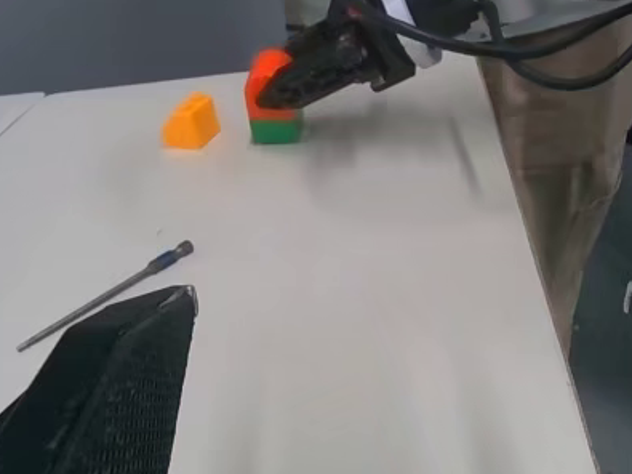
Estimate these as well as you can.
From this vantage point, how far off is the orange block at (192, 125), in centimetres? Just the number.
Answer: 43.7
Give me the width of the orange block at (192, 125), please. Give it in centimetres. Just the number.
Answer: 4.2
